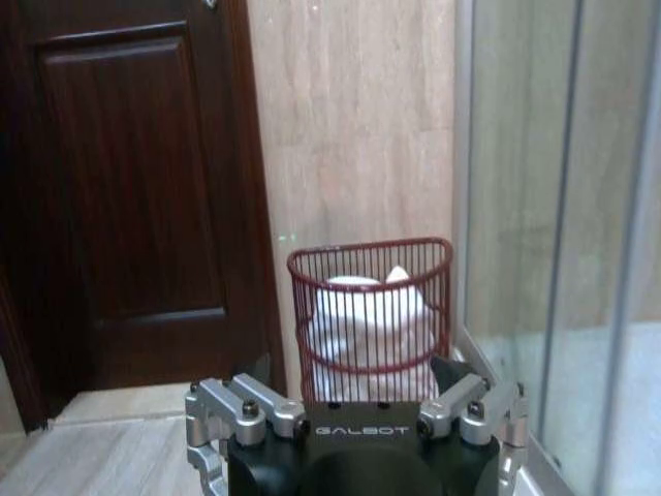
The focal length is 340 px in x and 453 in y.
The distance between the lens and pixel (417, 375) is 64.4 centimeters.
